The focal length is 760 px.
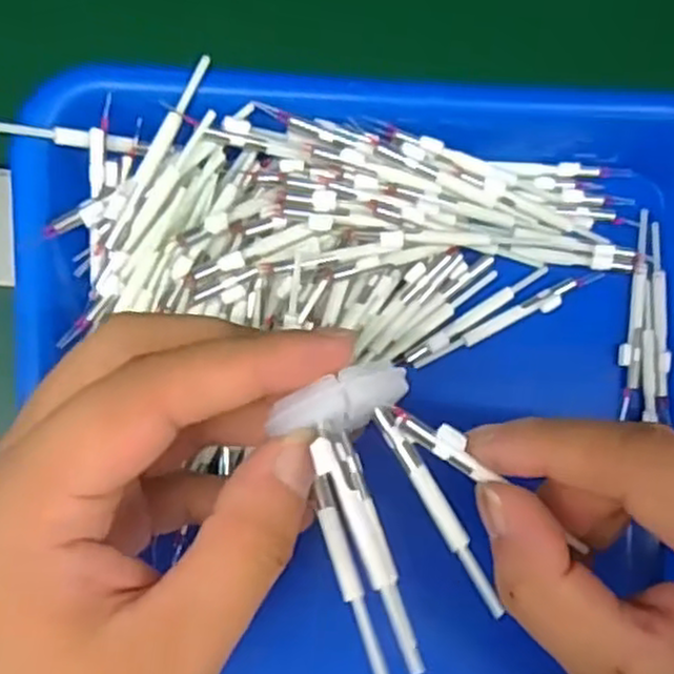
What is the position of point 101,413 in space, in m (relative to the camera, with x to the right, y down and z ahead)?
(-0.051, 0.017, 0.169)

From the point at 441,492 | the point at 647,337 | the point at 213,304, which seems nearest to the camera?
the point at 441,492

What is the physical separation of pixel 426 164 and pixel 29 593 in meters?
0.188

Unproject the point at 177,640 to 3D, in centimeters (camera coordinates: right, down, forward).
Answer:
(-3.6, 6.8, 16.5)

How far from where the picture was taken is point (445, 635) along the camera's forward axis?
272mm

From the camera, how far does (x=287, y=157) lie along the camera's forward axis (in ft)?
0.905

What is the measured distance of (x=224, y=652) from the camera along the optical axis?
0.573ft

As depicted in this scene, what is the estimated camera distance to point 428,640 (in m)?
0.271

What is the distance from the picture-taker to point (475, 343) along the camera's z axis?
0.286 m

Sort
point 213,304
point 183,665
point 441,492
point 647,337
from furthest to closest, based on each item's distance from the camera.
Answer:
1. point 647,337
2. point 213,304
3. point 441,492
4. point 183,665

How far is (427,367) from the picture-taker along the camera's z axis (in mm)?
283

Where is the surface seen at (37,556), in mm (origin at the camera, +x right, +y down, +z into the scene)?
(-66, 49, 166)

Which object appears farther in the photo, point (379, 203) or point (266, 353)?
point (379, 203)

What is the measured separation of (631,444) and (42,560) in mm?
137

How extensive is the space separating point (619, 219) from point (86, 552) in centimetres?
23.0

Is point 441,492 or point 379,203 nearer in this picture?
point 441,492

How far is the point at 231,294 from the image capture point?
0.262 m

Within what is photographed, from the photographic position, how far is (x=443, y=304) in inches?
11.21

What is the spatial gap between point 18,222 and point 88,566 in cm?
13.0

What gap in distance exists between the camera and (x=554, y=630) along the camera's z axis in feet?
0.603

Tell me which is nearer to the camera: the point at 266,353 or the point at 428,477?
the point at 266,353

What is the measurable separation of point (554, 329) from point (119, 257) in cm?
15.7

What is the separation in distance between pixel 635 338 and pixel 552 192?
63 mm
